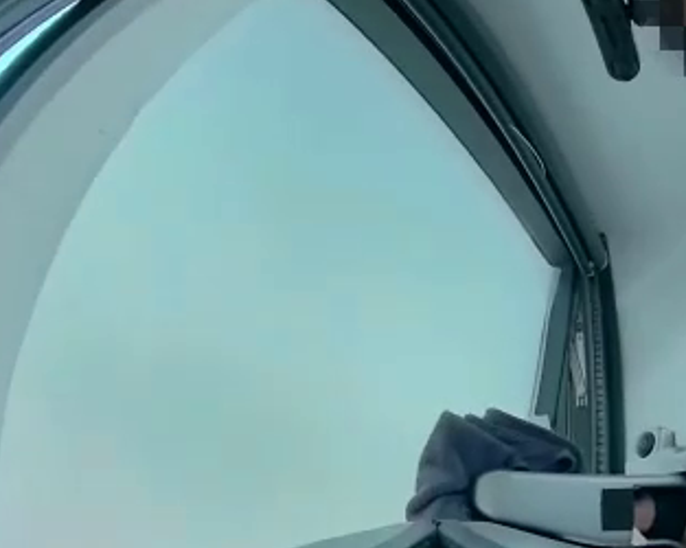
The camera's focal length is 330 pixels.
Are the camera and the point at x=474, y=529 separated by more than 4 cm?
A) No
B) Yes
B)

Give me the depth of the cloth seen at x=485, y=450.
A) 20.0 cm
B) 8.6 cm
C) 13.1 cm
C)

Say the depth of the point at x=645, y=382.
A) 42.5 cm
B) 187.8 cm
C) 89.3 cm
A)

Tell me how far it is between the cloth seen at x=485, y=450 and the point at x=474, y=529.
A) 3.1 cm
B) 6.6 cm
B)

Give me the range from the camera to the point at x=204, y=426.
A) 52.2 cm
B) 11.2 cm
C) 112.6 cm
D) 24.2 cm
D)

